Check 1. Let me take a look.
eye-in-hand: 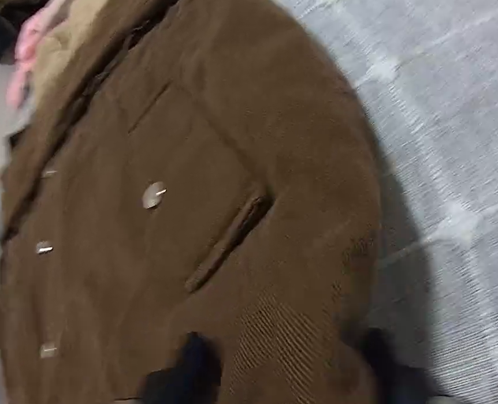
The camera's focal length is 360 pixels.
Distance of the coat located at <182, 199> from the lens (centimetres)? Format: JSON {"result_cm": 17.5}
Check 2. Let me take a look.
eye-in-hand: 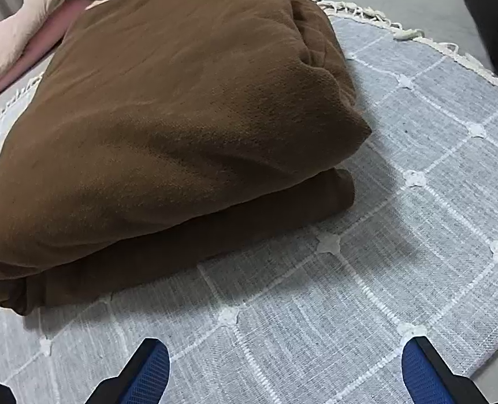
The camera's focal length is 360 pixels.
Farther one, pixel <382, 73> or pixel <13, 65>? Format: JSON {"result": "pixel <13, 65>"}
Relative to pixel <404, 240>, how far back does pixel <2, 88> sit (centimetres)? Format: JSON {"result_cm": 54.2}
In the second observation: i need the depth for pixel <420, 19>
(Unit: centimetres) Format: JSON {"result_cm": 30.6}
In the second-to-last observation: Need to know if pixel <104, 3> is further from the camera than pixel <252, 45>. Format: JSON {"result": true}
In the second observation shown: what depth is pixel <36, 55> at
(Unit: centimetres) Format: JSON {"result_cm": 72.5}
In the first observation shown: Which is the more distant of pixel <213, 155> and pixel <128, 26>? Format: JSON {"result": "pixel <128, 26>"}
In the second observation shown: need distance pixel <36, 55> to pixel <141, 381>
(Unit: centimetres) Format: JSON {"result_cm": 92.0}
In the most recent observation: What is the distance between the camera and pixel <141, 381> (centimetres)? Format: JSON {"result_cm": 9.1}
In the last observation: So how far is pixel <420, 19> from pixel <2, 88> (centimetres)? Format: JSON {"result_cm": 91.4}
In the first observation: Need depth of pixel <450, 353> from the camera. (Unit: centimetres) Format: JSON {"result_cm": 9.0}
